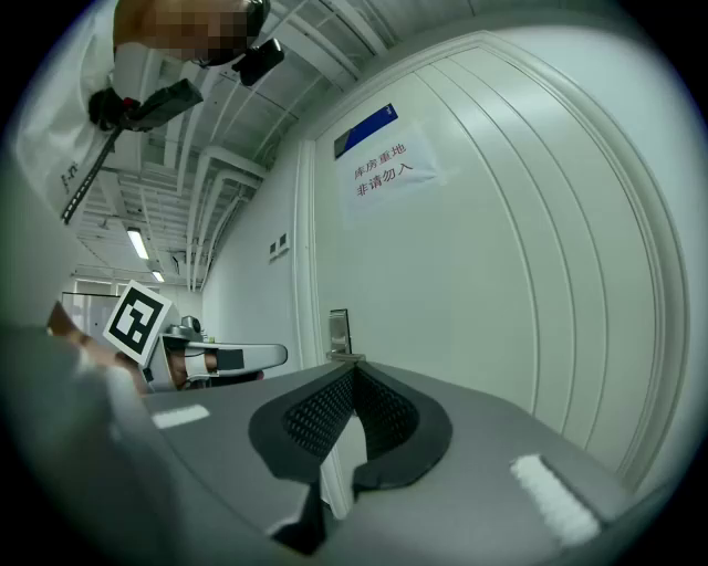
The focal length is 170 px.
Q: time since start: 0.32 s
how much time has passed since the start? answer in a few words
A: 0.32 s
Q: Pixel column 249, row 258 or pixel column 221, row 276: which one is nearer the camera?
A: The closer one is pixel column 249, row 258.
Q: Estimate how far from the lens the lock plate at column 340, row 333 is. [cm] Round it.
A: Depth: 48 centimetres.
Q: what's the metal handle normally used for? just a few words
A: opening and closing the door
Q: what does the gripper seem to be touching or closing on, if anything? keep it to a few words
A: looks like the door handle
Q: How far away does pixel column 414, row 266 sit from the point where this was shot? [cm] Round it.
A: Pixel column 414, row 266 sits about 37 centimetres away.
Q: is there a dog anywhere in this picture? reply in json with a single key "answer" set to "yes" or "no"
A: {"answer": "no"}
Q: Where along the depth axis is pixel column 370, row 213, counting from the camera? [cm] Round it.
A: Close to 46 centimetres.
